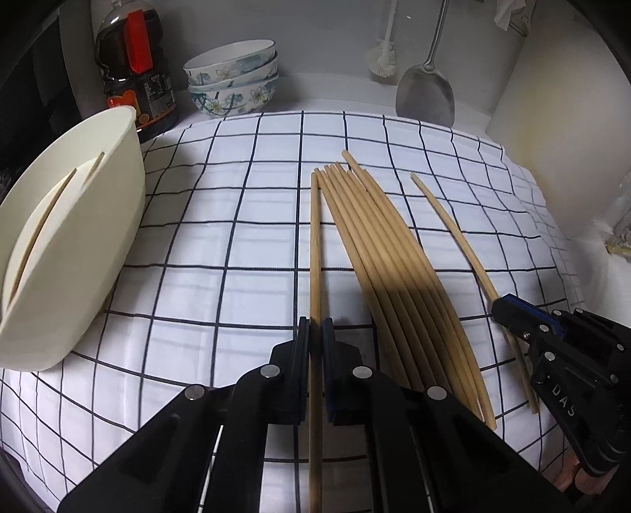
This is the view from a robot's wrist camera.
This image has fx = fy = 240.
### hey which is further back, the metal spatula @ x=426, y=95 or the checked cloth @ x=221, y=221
metal spatula

